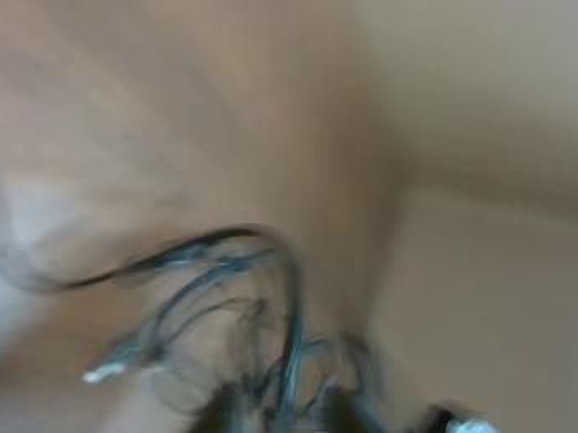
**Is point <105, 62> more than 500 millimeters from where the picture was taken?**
no

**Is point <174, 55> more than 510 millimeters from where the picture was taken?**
no

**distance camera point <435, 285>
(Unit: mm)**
About 984 millimeters from the camera.

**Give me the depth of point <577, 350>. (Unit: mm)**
Looks like 866 millimeters.

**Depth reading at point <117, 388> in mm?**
It's roughly 387 millimeters from the lens.

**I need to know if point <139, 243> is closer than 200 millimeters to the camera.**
no

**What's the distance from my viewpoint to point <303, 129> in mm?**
The depth is 572 millimeters.

